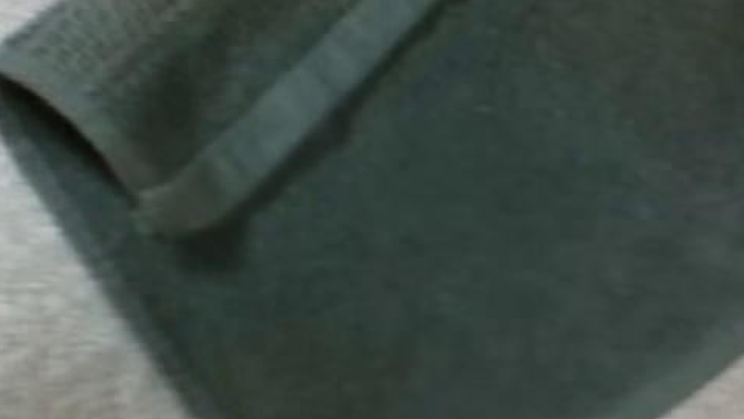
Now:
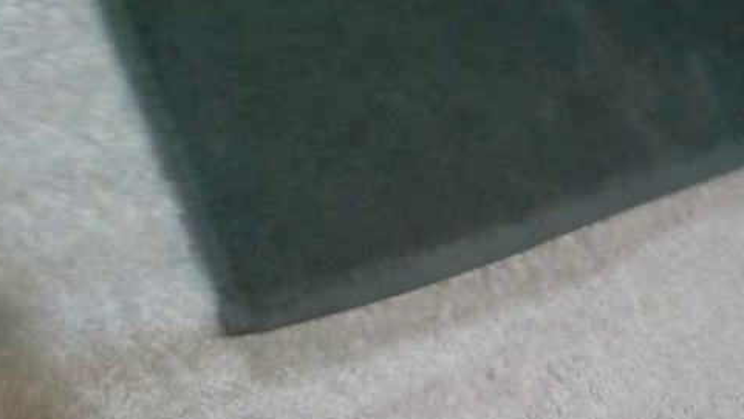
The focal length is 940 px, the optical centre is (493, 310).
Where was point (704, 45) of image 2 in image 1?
out of view
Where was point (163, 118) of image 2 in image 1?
[190, 398]
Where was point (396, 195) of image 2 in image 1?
[466, 414]
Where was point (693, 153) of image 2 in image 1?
out of view
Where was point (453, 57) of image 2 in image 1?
[497, 236]
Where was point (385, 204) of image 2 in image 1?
out of view
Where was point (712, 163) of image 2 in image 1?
out of view
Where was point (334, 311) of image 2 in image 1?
out of view
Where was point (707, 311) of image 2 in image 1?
out of view
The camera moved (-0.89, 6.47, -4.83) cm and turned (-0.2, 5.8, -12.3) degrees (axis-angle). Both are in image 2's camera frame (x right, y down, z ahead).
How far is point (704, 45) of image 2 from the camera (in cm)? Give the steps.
Same point in image 1: out of view, so can't triangulate
Depth by eye ≈ 37.6 cm
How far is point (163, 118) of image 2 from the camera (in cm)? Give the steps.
Same point in image 1: (190, 398)
Lens distortion: small
Corrected for the turn = (190, 398) rotated by (0.2, -5.8, 12.3) degrees = (70, 319)
Disparity in y = 319 - 118 = 201 px
Pixels from centre = 319 - 310 = 9 px
Depth = (focal length · move down - pixels from centre · move ahead) / disparity = (940 · 6.47 - 9 · (-4.83)) / 201 = (6081.8 - (-43.47)) / 201 = 6125.27 / 201 = 30.5 cm
